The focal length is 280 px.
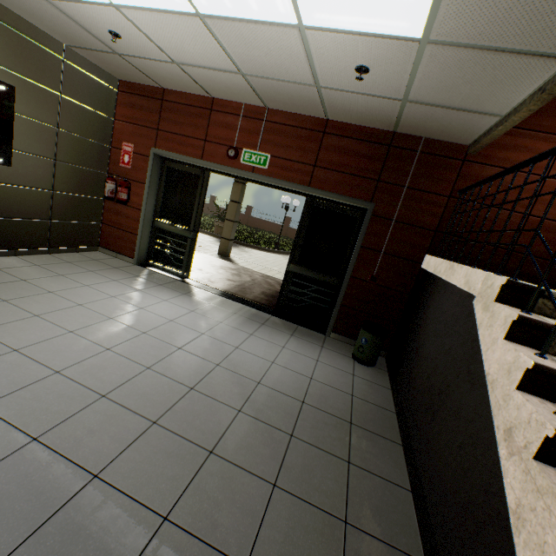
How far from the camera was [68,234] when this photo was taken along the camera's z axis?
5168mm

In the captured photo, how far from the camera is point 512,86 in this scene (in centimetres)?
236

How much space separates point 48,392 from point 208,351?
4.88 ft

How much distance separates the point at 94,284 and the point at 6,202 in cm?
175

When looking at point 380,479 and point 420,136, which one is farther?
point 420,136

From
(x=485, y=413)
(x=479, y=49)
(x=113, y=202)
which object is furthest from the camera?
(x=113, y=202)

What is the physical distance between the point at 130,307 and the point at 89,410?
1959mm

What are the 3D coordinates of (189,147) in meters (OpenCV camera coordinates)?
(-1.57, -2.33, 4.96)

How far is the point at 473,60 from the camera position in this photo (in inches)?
86.0

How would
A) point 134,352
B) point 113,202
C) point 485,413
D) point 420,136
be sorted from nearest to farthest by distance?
1. point 485,413
2. point 134,352
3. point 420,136
4. point 113,202

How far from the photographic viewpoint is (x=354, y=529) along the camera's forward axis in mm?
1769

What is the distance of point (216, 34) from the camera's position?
2.80m

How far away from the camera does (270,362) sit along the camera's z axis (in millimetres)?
3428

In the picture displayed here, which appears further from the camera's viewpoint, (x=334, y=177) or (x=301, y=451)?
(x=334, y=177)

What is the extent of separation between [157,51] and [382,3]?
298 cm

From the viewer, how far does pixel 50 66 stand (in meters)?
4.12

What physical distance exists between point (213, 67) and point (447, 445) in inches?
185

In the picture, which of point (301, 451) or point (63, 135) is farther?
point (63, 135)

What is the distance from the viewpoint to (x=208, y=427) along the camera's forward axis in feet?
7.30

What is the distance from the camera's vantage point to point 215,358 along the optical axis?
10.5 ft

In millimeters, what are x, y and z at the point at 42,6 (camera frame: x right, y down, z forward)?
(-2738, -3151, 3227)

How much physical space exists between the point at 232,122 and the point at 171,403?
14.3ft

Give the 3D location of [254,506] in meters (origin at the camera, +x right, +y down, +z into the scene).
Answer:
(-0.15, 1.43, 1.74)
